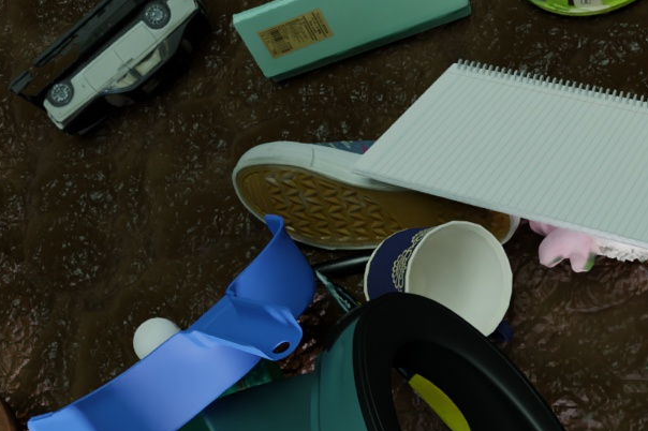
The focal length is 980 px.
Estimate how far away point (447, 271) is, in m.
0.680
